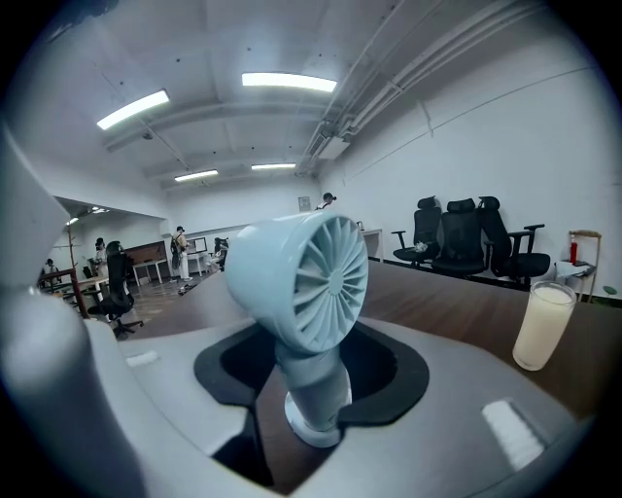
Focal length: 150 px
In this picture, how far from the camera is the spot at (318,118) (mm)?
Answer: 2666 mm.
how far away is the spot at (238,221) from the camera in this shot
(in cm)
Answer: 492.7 cm.
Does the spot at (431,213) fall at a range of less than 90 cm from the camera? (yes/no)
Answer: No.
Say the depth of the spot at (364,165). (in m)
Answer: 3.097 m.
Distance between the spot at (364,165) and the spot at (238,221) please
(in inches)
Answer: 173.0 in.
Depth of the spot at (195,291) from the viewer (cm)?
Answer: 50.6 cm.
